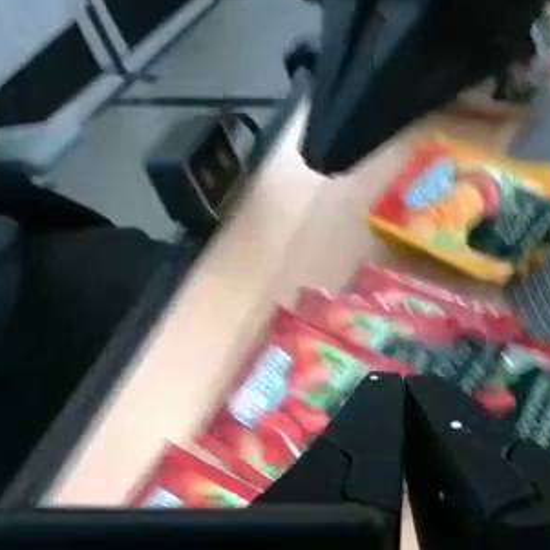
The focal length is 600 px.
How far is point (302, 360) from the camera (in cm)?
24.8
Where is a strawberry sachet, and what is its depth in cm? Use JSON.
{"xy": [306, 371], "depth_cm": 24.5}
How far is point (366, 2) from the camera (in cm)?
19.1
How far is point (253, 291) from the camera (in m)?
0.30
